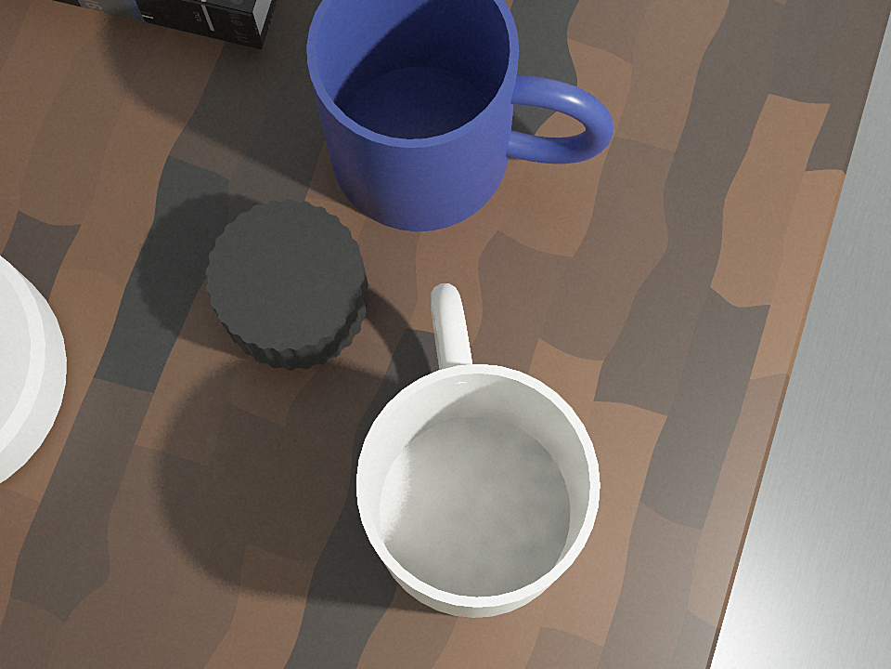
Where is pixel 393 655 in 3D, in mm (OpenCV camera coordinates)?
(-18, 115, 484)

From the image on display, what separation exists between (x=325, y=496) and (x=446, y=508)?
4.5cm

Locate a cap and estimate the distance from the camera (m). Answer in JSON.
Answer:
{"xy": [289, 284], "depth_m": 0.485}

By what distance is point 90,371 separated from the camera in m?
0.511

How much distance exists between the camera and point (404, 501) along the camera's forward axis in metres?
0.494

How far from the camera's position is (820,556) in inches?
53.02

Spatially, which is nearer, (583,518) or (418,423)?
(583,518)

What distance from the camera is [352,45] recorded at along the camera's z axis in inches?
19.47

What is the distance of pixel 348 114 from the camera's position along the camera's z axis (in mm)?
531

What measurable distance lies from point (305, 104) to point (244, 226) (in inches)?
2.81

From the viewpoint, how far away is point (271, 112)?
21.09 inches

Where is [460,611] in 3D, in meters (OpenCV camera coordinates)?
(0.005, 0.093, 0.451)

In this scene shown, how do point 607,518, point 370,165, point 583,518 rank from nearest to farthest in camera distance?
point 583,518
point 370,165
point 607,518

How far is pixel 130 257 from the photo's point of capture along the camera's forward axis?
52.1 cm

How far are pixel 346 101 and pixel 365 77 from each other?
0.039ft

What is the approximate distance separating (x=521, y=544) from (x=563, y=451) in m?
0.045

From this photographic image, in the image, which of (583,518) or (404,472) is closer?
(583,518)

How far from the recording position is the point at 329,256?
488 millimetres
